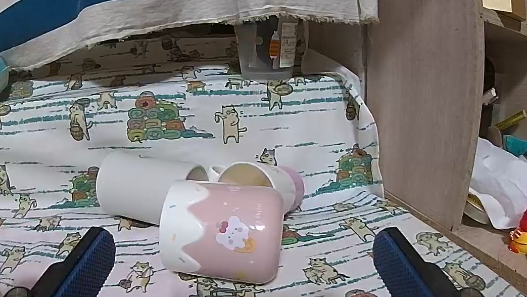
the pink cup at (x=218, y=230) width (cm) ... 9.3
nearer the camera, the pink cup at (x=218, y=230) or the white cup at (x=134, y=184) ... pink cup
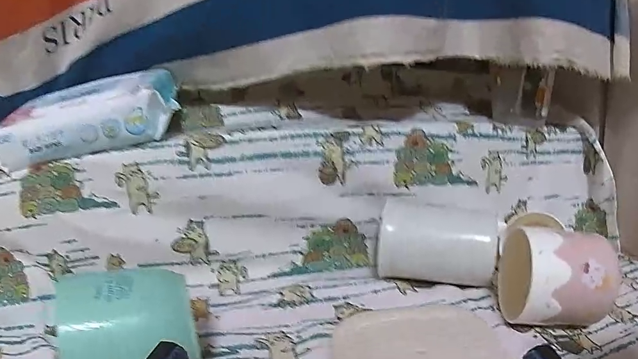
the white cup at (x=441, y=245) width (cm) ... 7.2
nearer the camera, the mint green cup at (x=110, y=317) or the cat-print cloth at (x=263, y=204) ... mint green cup
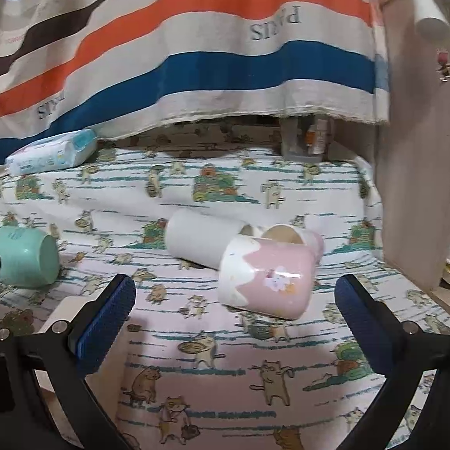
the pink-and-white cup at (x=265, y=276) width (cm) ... 9.3
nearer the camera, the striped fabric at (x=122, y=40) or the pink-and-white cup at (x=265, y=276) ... pink-and-white cup
